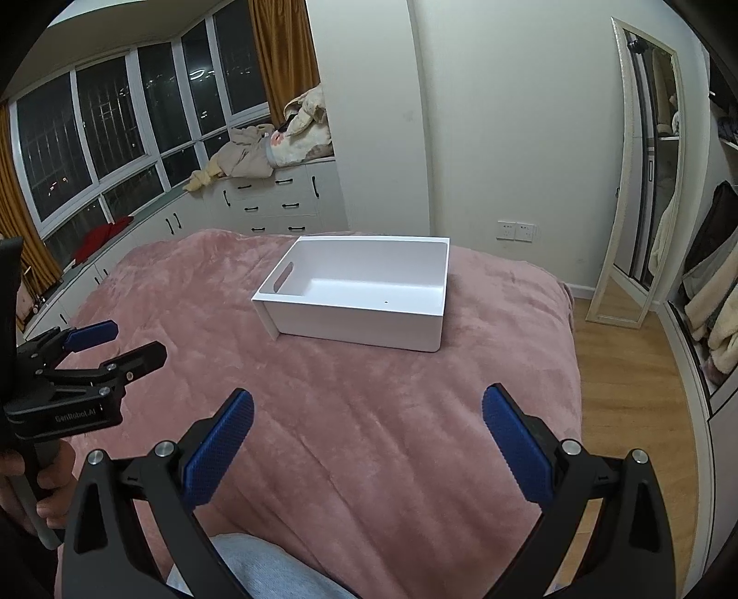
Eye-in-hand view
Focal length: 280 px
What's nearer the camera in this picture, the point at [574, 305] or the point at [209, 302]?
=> The point at [209, 302].
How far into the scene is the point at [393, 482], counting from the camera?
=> 10.9 inches.
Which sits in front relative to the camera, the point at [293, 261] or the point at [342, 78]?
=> The point at [293, 261].
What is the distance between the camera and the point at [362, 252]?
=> 20.1 inches.
